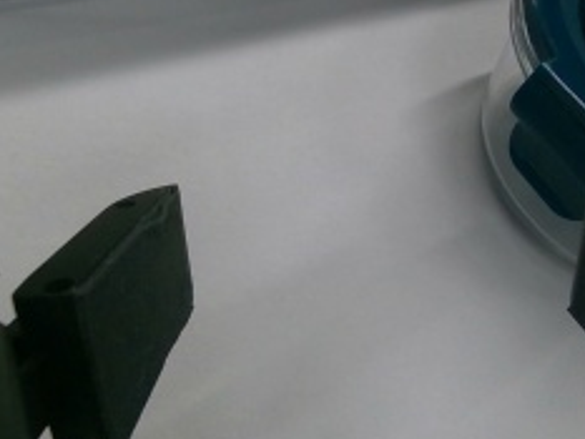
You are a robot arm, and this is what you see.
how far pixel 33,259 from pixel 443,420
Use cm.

13.1 centimetres

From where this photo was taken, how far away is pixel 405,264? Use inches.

7.5 inches

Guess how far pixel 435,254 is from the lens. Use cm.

19.4 centimetres

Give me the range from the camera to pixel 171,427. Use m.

0.148 metres

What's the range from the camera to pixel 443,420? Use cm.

16.2 centimetres

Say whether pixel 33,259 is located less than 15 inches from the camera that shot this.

yes

